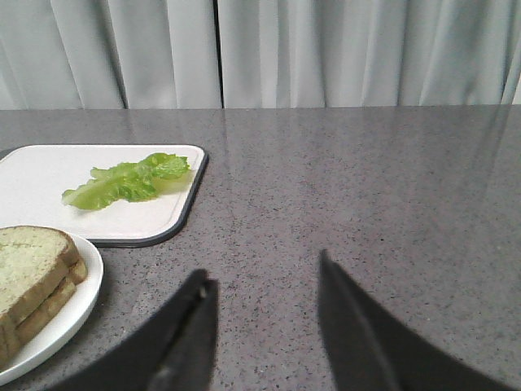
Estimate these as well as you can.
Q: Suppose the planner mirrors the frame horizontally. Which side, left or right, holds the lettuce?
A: right
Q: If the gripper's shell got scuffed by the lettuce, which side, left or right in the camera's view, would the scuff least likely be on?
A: right
